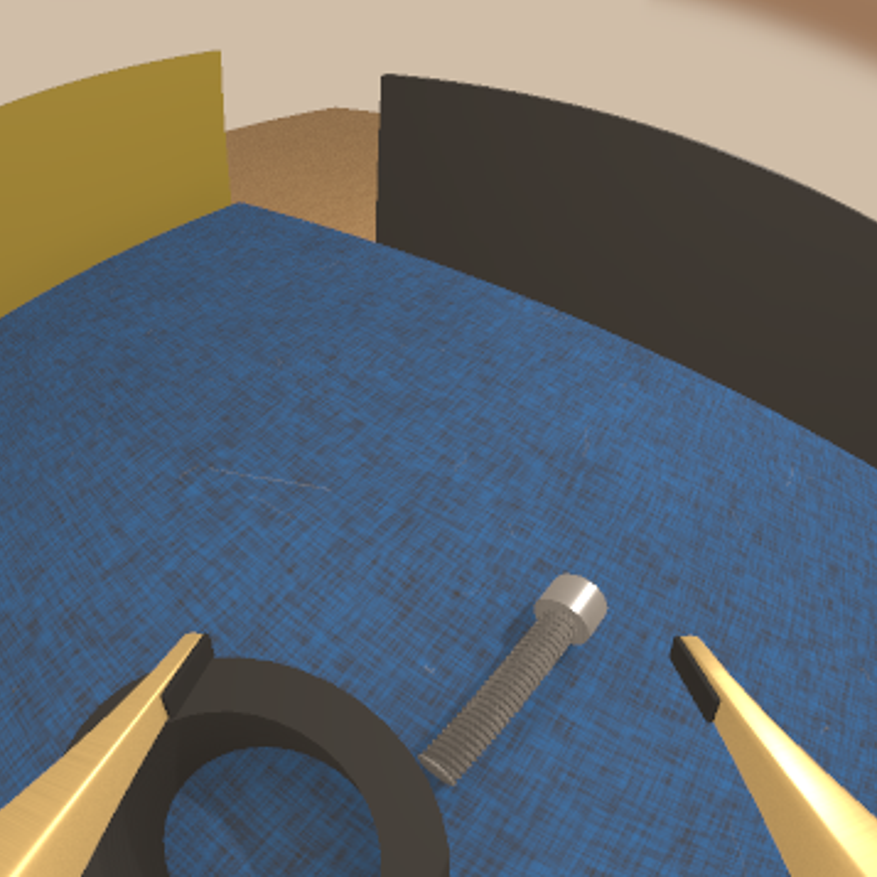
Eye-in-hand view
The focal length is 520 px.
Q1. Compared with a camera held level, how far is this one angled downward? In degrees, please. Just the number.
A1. 45

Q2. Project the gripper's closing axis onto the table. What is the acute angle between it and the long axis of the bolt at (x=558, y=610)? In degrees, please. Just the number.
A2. 50

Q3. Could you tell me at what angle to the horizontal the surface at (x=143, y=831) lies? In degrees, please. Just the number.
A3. 90

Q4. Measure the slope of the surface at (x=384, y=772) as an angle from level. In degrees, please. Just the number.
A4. 0

